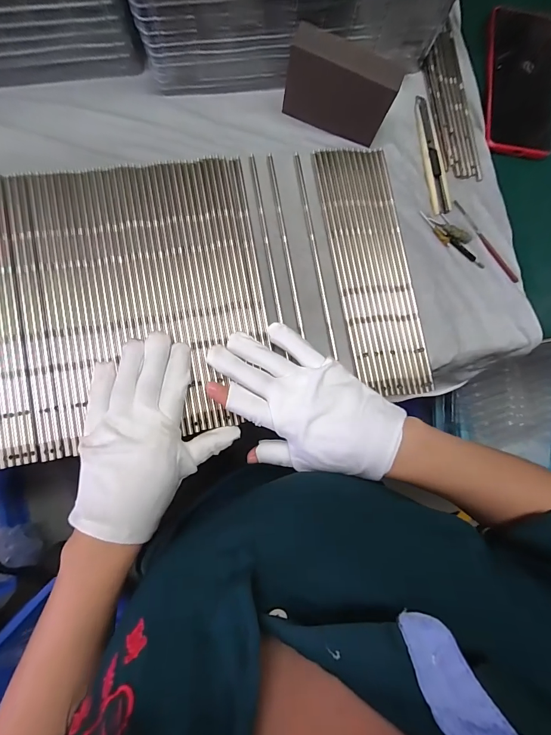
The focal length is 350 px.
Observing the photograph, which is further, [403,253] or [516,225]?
[516,225]

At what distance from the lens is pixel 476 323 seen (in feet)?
1.163

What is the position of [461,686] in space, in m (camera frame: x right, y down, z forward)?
(0.075, 0.128, 0.138)

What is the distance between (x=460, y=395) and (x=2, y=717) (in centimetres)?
67.5

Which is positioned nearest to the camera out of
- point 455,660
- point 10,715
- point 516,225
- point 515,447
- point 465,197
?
point 455,660

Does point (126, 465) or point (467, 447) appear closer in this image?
point (126, 465)

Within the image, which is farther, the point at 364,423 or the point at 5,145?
the point at 5,145

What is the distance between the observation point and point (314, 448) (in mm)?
281

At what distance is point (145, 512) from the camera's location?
0.857 ft

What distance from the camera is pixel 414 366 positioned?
1.125 feet

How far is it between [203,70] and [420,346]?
1.090 ft

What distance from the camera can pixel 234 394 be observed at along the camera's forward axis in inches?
11.60

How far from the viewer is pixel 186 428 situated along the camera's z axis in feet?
1.020

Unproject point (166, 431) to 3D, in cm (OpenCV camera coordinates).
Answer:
(-8.8, 5.2, 28.0)

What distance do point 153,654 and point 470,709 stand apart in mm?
164

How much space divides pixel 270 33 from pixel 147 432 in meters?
0.353

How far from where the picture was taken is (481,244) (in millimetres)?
360

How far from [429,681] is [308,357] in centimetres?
21.4

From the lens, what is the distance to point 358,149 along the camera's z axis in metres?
0.354

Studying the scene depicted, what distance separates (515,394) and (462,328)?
404 mm

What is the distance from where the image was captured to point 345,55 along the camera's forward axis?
29.0cm

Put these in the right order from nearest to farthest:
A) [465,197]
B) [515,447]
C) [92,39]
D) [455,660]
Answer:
[455,660] < [92,39] < [465,197] < [515,447]

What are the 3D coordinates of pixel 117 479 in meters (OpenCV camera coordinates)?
(-0.121, 0.086, 0.265)
